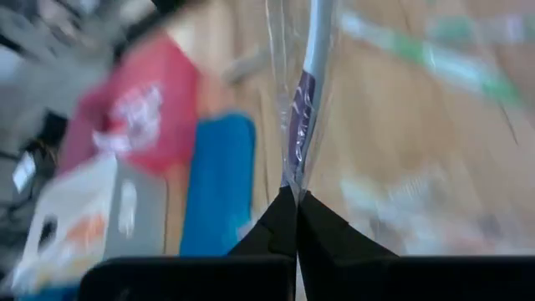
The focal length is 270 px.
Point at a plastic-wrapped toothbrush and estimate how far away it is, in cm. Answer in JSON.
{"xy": [456, 67], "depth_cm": 23.0}
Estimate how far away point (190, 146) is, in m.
0.37
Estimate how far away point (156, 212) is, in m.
0.35
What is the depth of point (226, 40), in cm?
42.6
